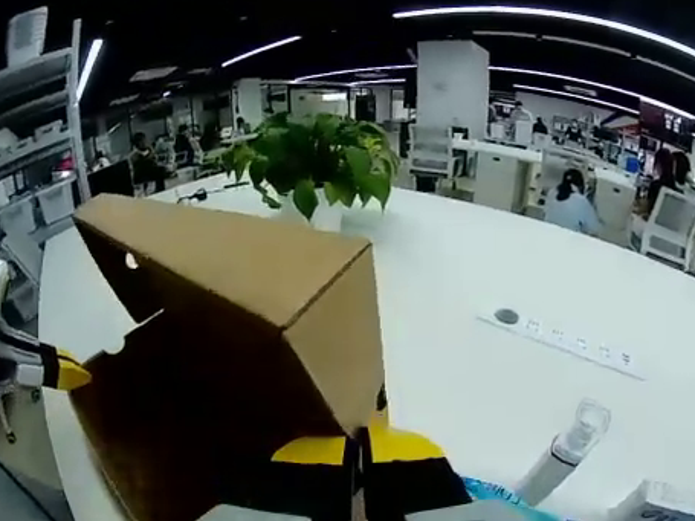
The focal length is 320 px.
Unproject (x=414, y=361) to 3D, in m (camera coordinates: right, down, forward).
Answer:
(0.083, 0.124, 0.378)

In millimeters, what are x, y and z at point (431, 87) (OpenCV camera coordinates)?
(1459, -3112, 5030)

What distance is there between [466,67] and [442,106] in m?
0.868

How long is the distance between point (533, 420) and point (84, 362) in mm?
490

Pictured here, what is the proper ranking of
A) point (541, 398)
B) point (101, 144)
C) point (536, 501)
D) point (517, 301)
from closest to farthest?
point (536, 501) → point (541, 398) → point (517, 301) → point (101, 144)

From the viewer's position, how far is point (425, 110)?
522.0 centimetres

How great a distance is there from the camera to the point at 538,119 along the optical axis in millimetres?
5003

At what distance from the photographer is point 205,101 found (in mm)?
5579

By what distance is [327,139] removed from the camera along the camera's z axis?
0.592 metres

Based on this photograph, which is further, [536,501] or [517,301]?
[517,301]

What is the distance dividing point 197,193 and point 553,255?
123.7 centimetres

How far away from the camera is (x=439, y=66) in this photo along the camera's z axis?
4808 mm

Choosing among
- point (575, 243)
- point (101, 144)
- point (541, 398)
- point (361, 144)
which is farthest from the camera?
point (101, 144)

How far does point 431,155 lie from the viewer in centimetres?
314.7

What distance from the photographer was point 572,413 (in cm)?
27.1

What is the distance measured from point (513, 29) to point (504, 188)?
3.109 meters

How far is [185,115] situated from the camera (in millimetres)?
5469

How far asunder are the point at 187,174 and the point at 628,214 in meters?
6.094

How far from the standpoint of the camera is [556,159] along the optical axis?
2.165 metres

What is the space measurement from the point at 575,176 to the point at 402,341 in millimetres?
2500

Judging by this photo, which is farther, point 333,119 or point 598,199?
point 598,199

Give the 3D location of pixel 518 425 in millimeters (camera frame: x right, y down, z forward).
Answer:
(182, 172, 273)

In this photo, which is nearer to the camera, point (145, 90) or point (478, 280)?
point (478, 280)
